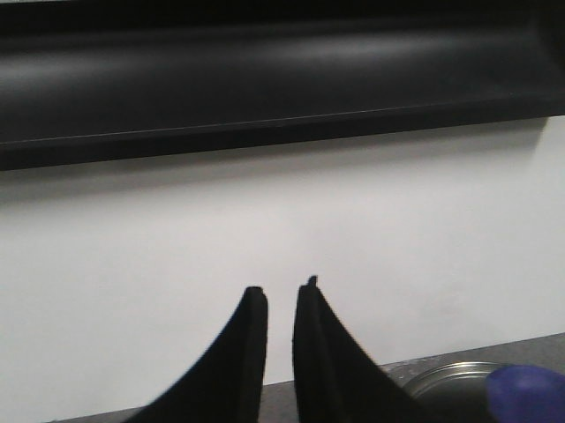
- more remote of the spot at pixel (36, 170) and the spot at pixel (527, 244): The spot at pixel (527, 244).
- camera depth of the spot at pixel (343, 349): 82 millimetres.
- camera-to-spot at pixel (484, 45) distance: 401 millimetres.
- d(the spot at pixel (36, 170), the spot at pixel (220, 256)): 190 millimetres.
